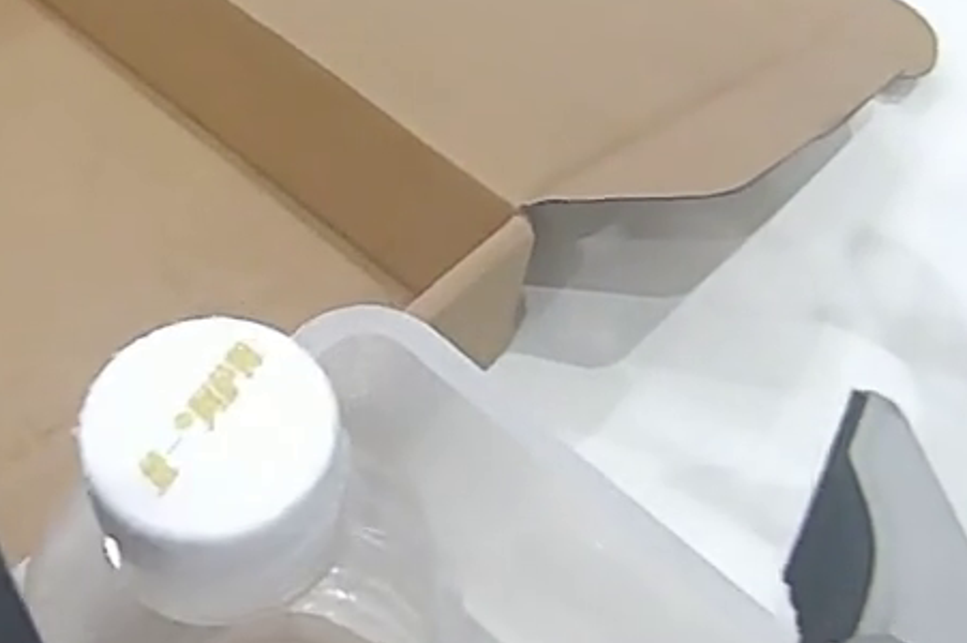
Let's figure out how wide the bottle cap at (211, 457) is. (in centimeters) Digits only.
2.8
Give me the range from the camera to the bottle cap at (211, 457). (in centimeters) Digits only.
11.2
